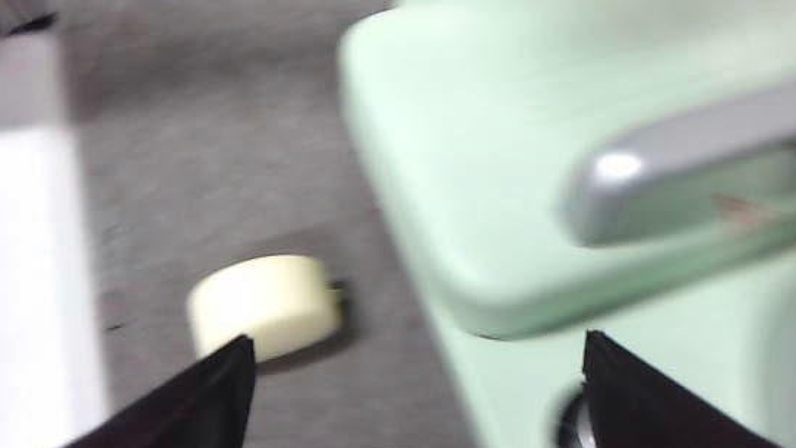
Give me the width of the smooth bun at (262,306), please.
Approximately 4.6 cm.
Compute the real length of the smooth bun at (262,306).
6.5 cm, roughly.
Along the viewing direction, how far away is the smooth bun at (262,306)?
About 28.6 cm from the camera.
